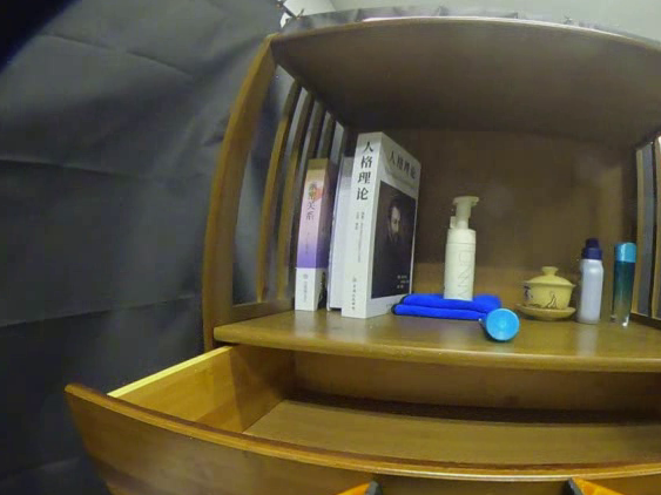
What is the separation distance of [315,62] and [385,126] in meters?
0.26

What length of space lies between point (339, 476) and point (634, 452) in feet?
1.05

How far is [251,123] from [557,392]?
1.633 ft

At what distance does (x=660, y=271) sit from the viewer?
0.41 metres

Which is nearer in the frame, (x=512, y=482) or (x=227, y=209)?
(x=512, y=482)

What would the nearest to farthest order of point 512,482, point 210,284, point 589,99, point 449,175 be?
point 512,482 → point 210,284 → point 589,99 → point 449,175

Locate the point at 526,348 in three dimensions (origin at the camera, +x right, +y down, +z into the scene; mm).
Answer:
(167, 99, 289)

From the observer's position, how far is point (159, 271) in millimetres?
910

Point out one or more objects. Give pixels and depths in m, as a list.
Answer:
- white spray bottle (460, 250): 0.531 m
- cabinet (493, 76): 0.434 m
- lidded cup (548, 293): 0.460 m
- blue tube (501, 325): 0.328 m
- countertop (411, 340): 0.335 m
- blue cloth (439, 302): 0.495 m

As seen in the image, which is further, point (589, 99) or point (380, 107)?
point (380, 107)

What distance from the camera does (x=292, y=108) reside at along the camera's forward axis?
49.4 centimetres

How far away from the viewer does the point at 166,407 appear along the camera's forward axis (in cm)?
25.5

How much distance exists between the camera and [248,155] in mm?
408

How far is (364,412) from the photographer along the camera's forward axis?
39.8 cm

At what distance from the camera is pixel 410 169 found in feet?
1.89

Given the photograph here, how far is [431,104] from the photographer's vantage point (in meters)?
0.56

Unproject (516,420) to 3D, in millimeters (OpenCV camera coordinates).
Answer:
(198, 220, 348)

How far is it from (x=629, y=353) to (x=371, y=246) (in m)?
0.32
